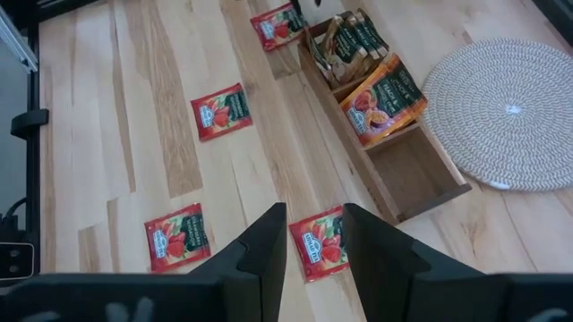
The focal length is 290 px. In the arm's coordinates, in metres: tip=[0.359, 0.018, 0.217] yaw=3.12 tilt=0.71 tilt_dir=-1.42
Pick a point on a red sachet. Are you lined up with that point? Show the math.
Red sachet: pixel (317, 232)
Going straight down, the gripper lands at: (326, 247)
Error right in the image ≈ -0.009 m
Error up in the image ≈ 0.017 m
Image right, in the arm's axes = (cos(yaw), sin(yaw)) = (cos(3.12), sin(3.12)) = (-1.000, 0.022)
Image up, in the arm's axes = (-sin(yaw), cos(yaw)) = (-0.022, -1.000)
Move = error right × image right + error up × image up = -0.009 × (-1.000, 0.022) + 0.017 × (-0.022, -1.000) = (0.009, -0.017) m
New position = tip + move = (0.359, 0.018) + (0.009, -0.017) = (0.368, 0.001) m
Length of the move = √(0.009² + (-0.017)²) = 0.019 m
Lined up (within 0.02 m)? 0.019 < 0.02, so yes
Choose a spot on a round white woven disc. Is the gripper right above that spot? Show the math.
Round white woven disc: pixel (498, 88)
Going straight down, the gripper lands at: (326, 247)
Error right in the image ≈ 0.212 m
Error up in the image ≈ 0.181 m
Image right, in the arm's axes = (cos(yaw), sin(yaw)) = (cos(3.12), sin(3.12)) = (-1.000, 0.022)
Image up, in the arm's axes = (-sin(yaw), cos(yaw)) = (-0.022, -1.000)
Move = error right × image right + error up × image up = 0.212 × (-1.000, 0.022) + 0.181 × (-0.022, -1.000) = (-0.216, -0.176) m
New position = tip + move = (0.359, 0.018) + (-0.216, -0.176) = (0.143, -0.158) m
Length of the move = √((-0.216)² + (-0.176)²) = 0.279 m
Lined up (within 0.02 m)? 0.279 ≥ 0.02, so no
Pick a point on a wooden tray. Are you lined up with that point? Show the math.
Wooden tray: pixel (406, 170)
Going straight down, the gripper lands at: (326, 247)
Error right in the image ≈ 0.095 m
Error up in the image ≈ 0.084 m
Image right, in the arm's axes = (cos(yaw), sin(yaw)) = (cos(3.12), sin(3.12)) = (-1.000, 0.022)
Image up, in the arm's axes = (-sin(yaw), cos(yaw)) = (-0.022, -1.000)
Move = error right × image right + error up × image up = 0.095 × (-1.000, 0.022) + 0.084 × (-0.022, -1.000) = (-0.097, -0.082) m
New position = tip + move = (0.359, 0.018) + (-0.097, -0.082) = (0.262, -0.064) m
Length of the move = √((-0.097)² + (-0.082)²) = 0.127 m
Lined up (within 0.02 m)? 0.127 ≥ 0.02, so no
